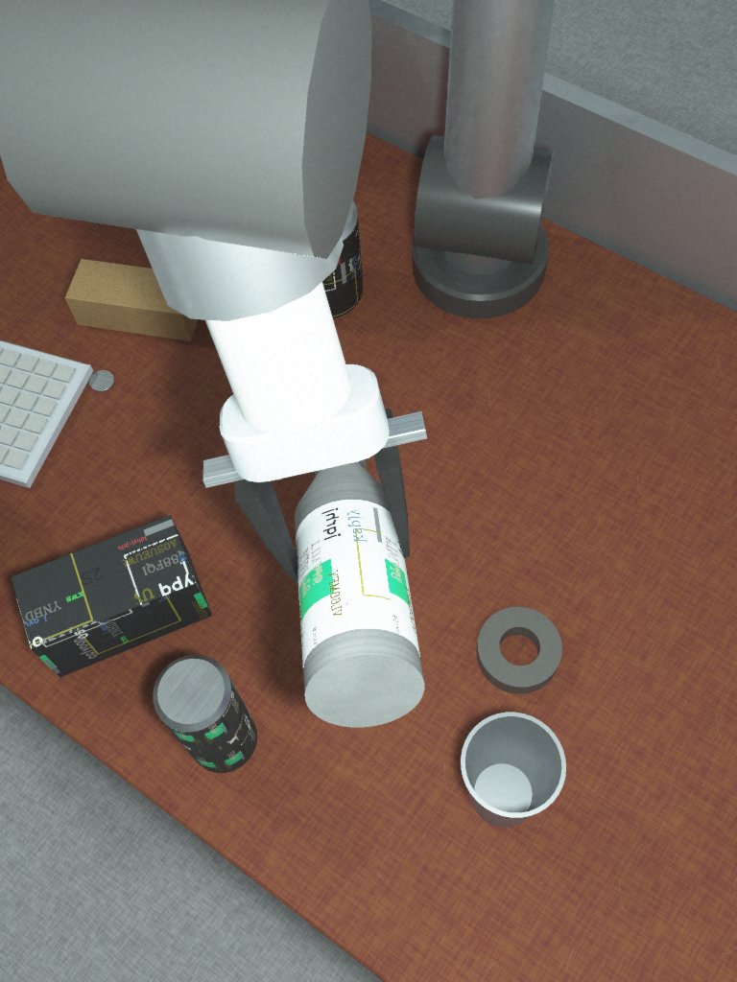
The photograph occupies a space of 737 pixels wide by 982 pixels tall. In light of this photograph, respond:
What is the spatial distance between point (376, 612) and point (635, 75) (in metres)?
2.223

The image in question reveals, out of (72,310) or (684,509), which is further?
(72,310)

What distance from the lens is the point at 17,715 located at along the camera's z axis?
175.4 centimetres

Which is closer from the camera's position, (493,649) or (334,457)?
(334,457)

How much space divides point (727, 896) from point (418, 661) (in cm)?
41.2

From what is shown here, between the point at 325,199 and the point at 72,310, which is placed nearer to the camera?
the point at 325,199

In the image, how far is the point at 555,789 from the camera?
2.275ft

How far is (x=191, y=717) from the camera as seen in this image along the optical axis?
0.689 m

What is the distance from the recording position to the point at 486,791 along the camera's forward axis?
2.579 feet

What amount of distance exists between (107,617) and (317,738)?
7.34 inches

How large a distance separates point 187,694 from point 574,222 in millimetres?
614

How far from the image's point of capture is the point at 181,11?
327 mm

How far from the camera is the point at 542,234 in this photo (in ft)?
3.243

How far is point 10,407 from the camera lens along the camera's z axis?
3.121ft

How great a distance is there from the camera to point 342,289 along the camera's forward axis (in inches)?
37.75

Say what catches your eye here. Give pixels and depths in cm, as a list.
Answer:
- bottle [354,602]: 48.7 cm

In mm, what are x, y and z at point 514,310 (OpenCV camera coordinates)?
(138, -171, 987)

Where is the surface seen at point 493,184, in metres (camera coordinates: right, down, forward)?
(0.105, -0.257, 0.876)
